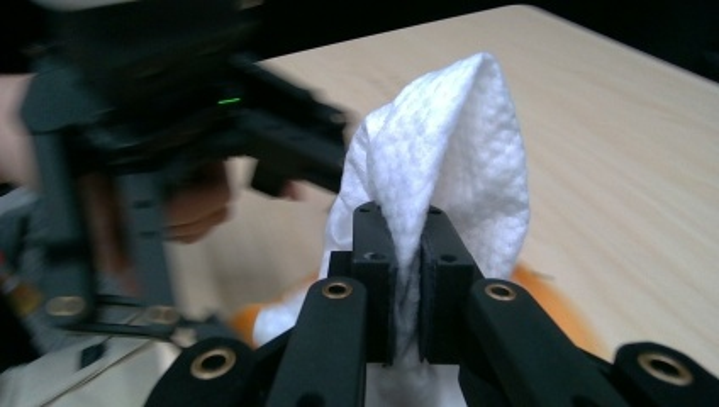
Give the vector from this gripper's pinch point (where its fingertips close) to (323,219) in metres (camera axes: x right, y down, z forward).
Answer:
(-0.036, 0.003, 0.168)

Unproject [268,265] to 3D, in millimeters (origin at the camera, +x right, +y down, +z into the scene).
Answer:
(-61, 42, 252)

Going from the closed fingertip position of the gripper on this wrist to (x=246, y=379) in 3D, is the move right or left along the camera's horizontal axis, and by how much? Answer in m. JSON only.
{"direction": "left", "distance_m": 0.025}

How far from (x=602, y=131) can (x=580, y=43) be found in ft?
0.677

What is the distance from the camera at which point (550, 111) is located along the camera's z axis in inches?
14.82

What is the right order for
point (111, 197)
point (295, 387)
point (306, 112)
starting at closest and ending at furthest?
point (295, 387)
point (111, 197)
point (306, 112)

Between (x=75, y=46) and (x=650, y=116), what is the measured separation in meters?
0.463

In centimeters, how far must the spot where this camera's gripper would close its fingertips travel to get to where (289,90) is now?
7.6

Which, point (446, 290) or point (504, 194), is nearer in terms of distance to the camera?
point (446, 290)

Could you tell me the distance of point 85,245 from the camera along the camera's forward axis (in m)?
0.105

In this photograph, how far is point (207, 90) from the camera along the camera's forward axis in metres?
0.136

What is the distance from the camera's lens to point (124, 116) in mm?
118

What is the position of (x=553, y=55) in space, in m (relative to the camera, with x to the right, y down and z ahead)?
(0.248, -0.190, 0.464)

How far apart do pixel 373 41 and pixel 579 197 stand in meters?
0.334

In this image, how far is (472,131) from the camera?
0.301ft

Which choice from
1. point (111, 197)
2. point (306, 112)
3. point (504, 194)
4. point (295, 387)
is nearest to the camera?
point (295, 387)

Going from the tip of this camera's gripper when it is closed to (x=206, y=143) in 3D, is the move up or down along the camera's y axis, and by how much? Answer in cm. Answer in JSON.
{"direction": "up", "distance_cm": 3.1}

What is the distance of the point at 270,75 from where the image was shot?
0.491 ft

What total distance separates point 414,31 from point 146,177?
48.6 centimetres

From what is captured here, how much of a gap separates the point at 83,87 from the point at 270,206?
18.2 centimetres

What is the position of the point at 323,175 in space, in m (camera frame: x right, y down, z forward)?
(-0.014, -0.011, 0.145)

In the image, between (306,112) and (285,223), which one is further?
(285,223)

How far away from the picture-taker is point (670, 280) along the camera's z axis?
23.9 cm

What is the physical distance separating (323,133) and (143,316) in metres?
0.092

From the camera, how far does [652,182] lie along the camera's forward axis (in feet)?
0.993

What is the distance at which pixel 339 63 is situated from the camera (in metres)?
0.453

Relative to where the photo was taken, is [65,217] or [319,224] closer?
[65,217]
